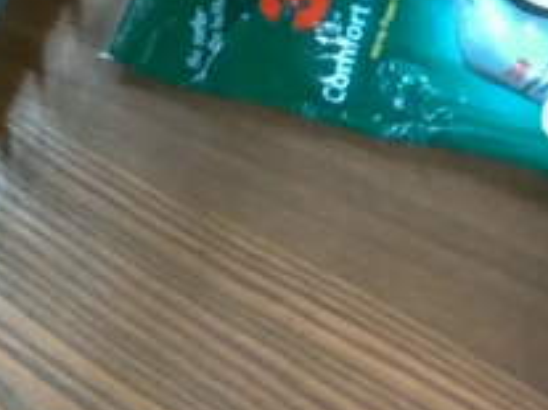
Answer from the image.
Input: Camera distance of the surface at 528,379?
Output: approximately 386 mm
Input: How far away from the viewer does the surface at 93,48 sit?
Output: approximately 406 mm
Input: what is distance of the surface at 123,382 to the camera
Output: approximately 363 mm
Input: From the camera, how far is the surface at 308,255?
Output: approximately 389 mm
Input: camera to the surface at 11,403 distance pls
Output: approximately 355 mm
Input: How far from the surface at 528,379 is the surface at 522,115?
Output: approximately 113 mm
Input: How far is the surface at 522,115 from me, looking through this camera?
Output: approximately 386 mm
